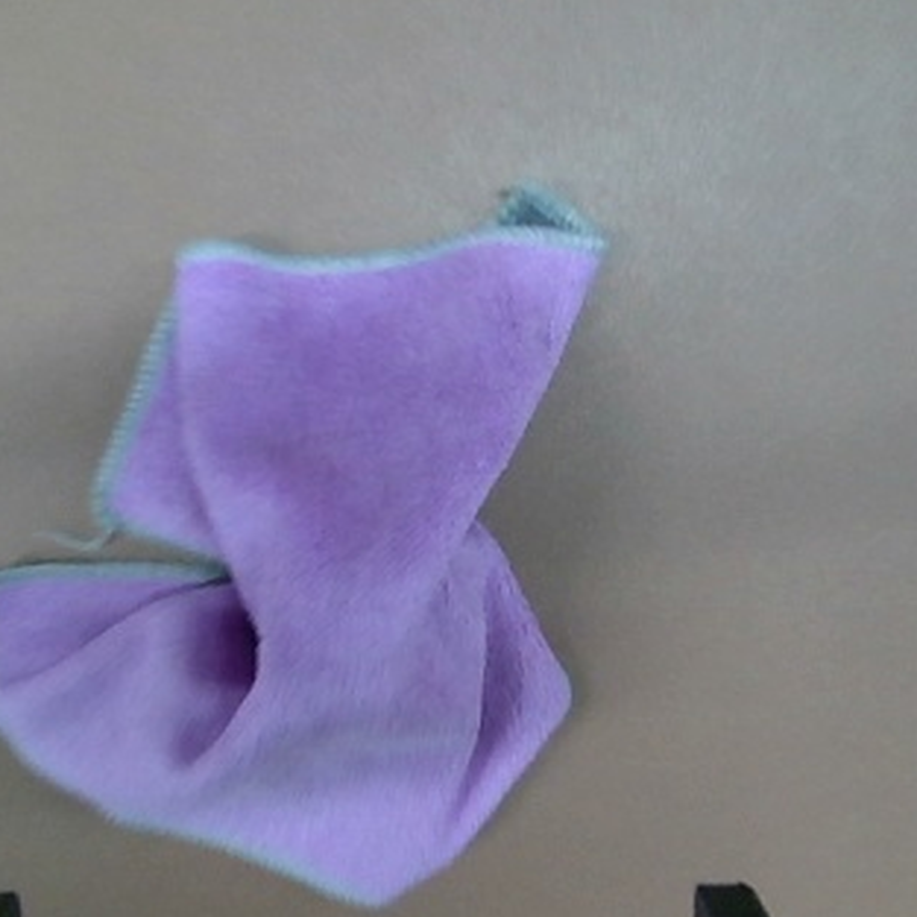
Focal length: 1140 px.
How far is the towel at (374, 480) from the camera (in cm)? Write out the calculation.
Real size ≈ 21.6 cm
Edges: (146, 827), (558, 203)
Size in the image = √((558 − 146)² + (827 − 203)²) = 748 px
Depth = focal length × real size ÷ size in the image = 1140 × 21.6 ÷ 748 = 32.9 cm
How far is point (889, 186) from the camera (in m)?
0.32
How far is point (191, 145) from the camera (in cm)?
31.4
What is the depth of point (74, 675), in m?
0.33
